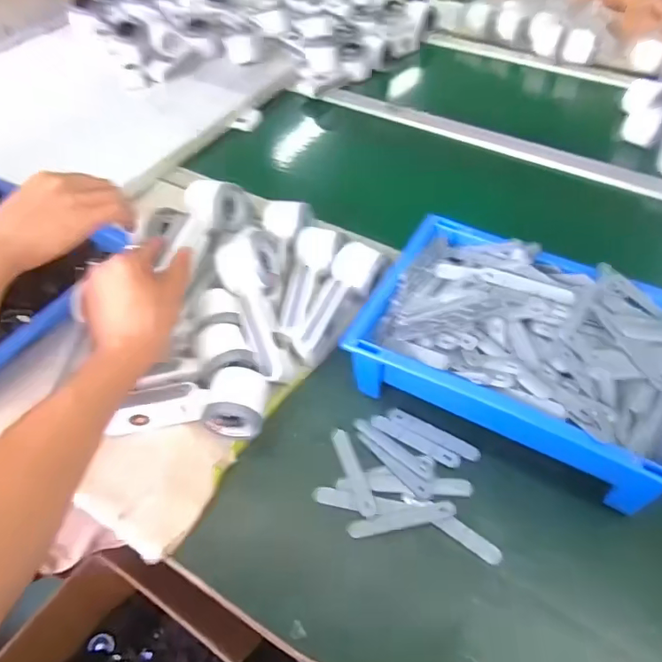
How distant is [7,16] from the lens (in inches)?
41.80

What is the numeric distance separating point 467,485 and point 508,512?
43 millimetres

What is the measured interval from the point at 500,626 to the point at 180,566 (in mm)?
272

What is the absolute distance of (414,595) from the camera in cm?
41.1

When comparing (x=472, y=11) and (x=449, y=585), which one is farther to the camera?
(x=472, y=11)

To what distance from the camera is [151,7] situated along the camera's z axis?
1063 mm

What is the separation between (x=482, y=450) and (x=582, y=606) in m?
0.149

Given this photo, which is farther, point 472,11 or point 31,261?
point 472,11

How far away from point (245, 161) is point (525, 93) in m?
0.648

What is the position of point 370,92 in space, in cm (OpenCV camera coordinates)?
(8.2, -48.0, 100.2)

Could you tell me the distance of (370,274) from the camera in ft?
1.930

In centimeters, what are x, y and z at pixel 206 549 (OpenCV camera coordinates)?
(-10.9, 19.3, 45.2)

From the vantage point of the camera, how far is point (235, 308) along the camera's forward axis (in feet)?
1.829

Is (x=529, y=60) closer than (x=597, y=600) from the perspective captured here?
No

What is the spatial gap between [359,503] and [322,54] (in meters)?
0.802

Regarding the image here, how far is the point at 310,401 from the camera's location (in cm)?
53.5

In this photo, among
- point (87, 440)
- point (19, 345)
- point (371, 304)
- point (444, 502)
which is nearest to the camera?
point (87, 440)

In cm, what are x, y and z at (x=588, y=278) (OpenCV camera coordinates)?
(26.1, -5.3, 49.2)

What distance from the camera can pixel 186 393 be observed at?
0.492m

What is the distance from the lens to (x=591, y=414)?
0.411m

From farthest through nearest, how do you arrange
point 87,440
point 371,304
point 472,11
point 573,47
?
point 472,11
point 573,47
point 371,304
point 87,440

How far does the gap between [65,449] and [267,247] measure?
0.290 m

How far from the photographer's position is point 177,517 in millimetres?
466
